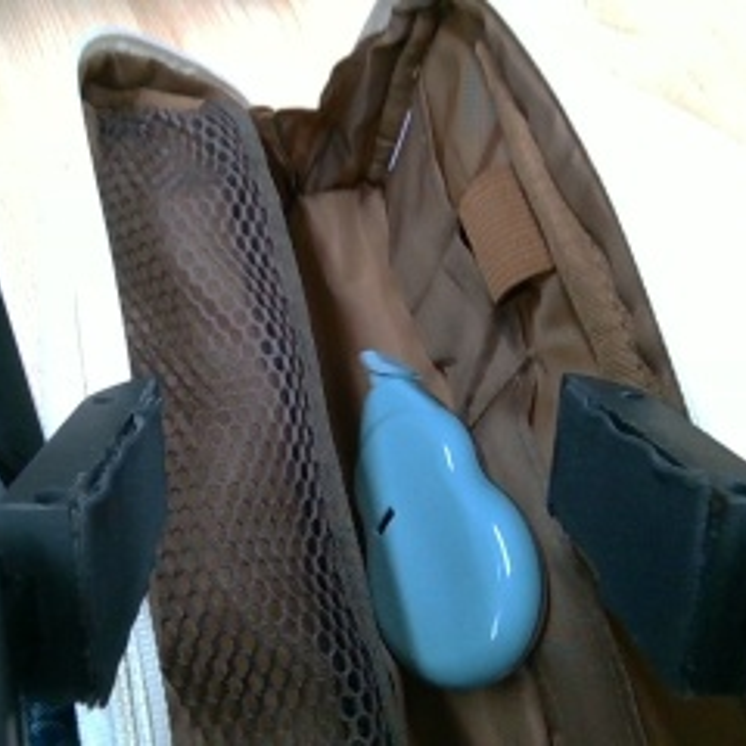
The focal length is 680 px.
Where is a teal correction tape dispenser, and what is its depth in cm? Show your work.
Location: (449, 545)
Edges: (415, 374), (477, 685)
Span in pixels = √((477 − 415)² + (685 − 374)²) = 317 px
True span ≈ 8.1 cm
Distance = focal length × true span / span in pixels = 680 × 8.1 / 317 = 17.4 cm
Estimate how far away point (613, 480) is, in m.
0.082
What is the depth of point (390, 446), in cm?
18.0
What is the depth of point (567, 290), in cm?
11.9
